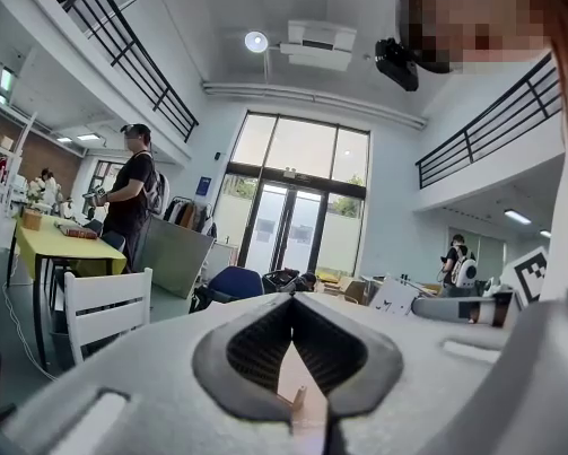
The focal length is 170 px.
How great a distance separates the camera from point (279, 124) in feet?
13.900

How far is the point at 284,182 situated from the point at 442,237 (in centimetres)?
428.6

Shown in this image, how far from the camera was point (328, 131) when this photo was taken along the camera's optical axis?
4.101 metres

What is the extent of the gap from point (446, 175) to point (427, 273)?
7.705 ft

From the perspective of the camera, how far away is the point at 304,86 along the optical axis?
12.013 ft

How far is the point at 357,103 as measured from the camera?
131.07 inches

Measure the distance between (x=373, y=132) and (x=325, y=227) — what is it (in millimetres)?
2869

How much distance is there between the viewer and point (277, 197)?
158.07 inches

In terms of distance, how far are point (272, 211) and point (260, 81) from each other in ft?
12.234

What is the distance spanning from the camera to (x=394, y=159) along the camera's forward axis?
3643 mm

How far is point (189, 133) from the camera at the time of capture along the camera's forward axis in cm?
383.7

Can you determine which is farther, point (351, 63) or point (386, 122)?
point (386, 122)

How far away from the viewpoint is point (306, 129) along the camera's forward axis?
416.3cm

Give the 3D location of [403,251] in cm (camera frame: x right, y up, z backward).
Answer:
(276.1, -60.1, -344.4)

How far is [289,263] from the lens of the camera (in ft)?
12.586

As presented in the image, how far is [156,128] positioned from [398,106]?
5885mm

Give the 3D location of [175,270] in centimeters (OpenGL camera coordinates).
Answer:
(-173.5, -71.2, -248.6)

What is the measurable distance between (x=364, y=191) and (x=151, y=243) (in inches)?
179.99

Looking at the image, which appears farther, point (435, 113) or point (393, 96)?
point (393, 96)

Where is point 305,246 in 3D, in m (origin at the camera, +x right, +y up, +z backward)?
(0.484, -0.440, -3.844)
